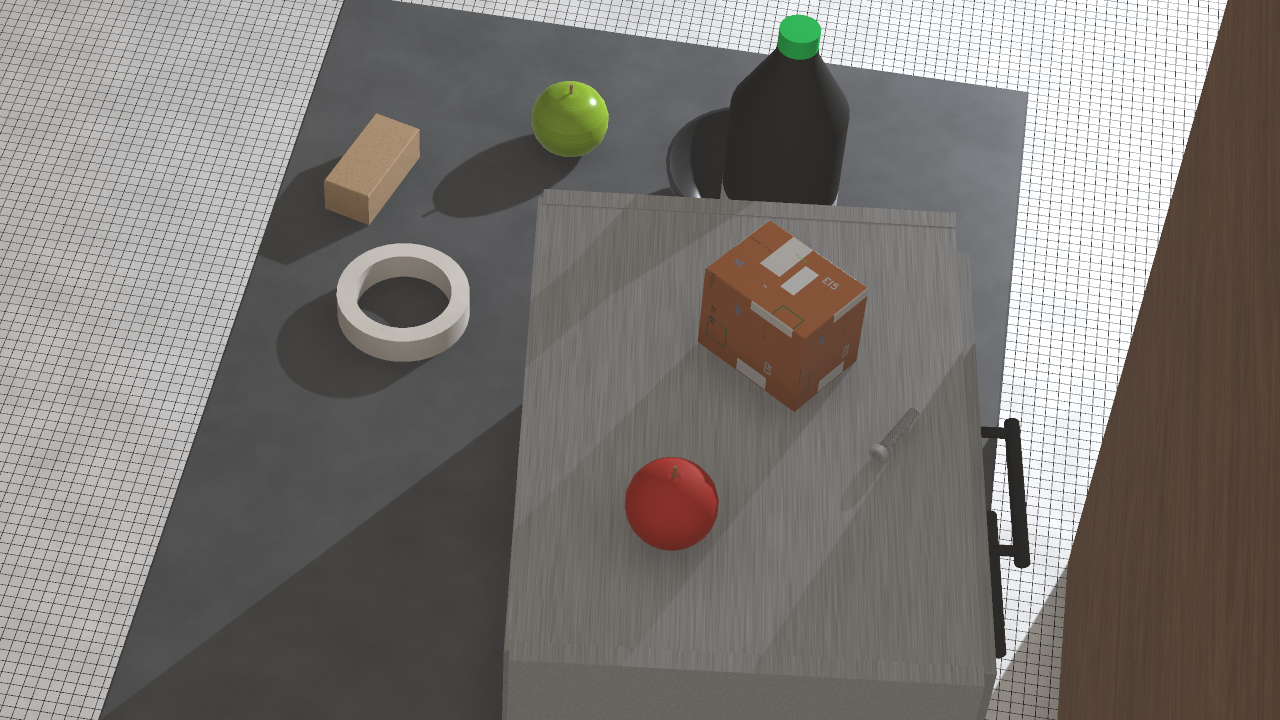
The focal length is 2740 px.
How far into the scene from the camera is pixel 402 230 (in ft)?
7.310

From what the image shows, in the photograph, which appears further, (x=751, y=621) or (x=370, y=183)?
(x=370, y=183)

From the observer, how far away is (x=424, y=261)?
2.177m

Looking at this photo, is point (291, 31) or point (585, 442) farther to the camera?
point (291, 31)

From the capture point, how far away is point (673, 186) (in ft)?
7.233

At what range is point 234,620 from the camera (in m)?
1.969

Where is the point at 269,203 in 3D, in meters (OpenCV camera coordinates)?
(-0.426, -0.180, 3.153)

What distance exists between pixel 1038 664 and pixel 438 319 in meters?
0.926

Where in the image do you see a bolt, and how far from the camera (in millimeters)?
(893, 436), 1808 millimeters

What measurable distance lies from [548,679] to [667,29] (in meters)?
1.788

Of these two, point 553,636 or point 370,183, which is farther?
point 370,183

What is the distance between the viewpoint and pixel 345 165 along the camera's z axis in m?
2.225

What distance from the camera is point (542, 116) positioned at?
7.406 feet

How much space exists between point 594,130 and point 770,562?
615mm

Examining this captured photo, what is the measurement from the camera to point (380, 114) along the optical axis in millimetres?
2314

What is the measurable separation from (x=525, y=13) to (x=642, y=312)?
5.131 feet

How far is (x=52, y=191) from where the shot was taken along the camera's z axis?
314.8 cm

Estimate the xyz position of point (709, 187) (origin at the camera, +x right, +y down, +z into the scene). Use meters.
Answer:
(0.058, -0.143, 2.271)
